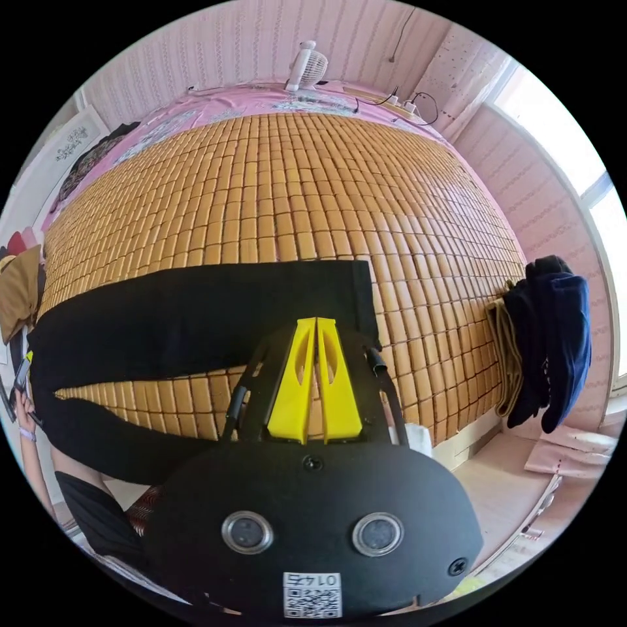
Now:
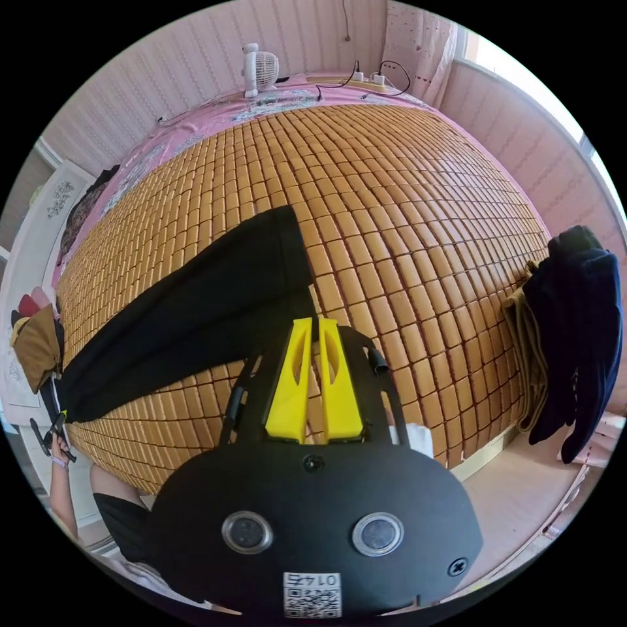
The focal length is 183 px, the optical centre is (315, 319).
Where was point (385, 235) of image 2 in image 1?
[406, 237]
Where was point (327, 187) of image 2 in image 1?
[365, 189]
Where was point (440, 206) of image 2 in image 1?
[446, 225]
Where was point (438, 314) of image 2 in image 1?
[440, 302]
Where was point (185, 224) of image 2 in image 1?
[227, 183]
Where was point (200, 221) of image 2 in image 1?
[245, 184]
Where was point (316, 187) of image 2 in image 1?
[356, 186]
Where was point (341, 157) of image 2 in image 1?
[375, 169]
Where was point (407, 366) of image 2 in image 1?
[418, 336]
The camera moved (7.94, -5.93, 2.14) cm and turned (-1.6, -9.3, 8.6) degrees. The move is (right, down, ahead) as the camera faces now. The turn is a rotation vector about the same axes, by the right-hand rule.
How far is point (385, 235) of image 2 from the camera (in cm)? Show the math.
Same point in image 1: (406, 237)
Lens distortion: too large to triangulate
Estimated depth ≈ 21.5 cm
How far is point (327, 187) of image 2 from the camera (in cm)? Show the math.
Same point in image 1: (365, 189)
Lens distortion: too large to triangulate
Estimated depth ≈ 23.9 cm
